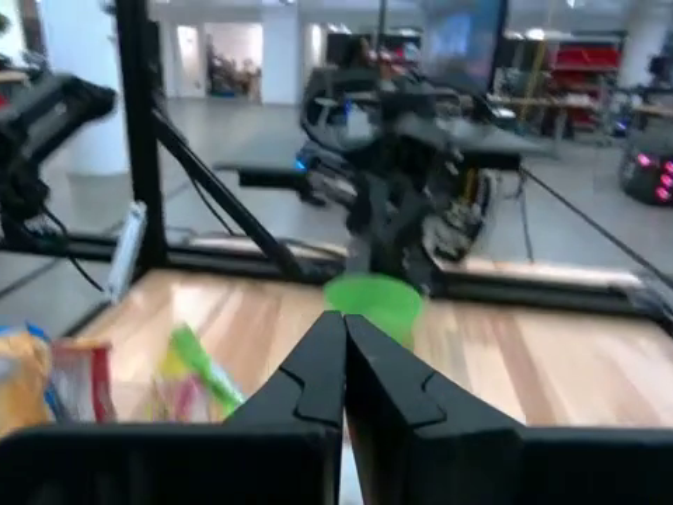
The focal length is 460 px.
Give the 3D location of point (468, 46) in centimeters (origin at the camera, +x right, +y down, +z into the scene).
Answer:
(28.5, -44.7, 101.1)

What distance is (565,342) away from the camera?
58.7cm

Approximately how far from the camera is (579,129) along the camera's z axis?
4.818 m

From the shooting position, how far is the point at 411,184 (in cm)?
44.0

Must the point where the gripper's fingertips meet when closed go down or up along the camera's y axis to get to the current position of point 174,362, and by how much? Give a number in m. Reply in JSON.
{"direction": "down", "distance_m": 0.054}

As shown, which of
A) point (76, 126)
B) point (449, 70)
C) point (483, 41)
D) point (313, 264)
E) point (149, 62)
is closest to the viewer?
point (149, 62)

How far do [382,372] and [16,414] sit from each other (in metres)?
0.265

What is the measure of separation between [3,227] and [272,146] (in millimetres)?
821

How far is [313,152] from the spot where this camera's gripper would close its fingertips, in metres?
0.375

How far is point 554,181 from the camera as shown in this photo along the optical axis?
4820 millimetres

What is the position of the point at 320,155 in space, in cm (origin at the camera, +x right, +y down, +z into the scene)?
(-1.7, -9.8, 46.0)

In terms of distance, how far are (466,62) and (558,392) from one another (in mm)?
774

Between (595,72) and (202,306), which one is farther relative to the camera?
(595,72)

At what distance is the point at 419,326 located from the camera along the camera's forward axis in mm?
598

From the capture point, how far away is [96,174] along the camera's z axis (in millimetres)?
3995

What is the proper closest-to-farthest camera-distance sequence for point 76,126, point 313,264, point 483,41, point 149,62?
point 149,62, point 313,264, point 76,126, point 483,41

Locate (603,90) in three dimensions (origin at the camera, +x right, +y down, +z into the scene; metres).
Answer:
(2.608, -1.591, 4.654)

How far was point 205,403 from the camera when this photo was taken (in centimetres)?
26.4

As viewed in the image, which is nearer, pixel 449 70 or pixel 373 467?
pixel 373 467

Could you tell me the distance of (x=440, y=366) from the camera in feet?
1.708

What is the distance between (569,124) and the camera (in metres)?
4.809

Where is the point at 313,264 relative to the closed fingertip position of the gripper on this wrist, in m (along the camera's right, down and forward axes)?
(-0.039, -0.001, 0.590)

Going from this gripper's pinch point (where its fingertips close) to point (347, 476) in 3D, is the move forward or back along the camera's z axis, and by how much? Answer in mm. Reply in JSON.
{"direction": "forward", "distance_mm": 214}

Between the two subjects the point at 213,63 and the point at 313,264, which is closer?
the point at 313,264

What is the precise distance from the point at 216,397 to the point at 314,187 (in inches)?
10.50

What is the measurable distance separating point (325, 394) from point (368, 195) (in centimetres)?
38.3
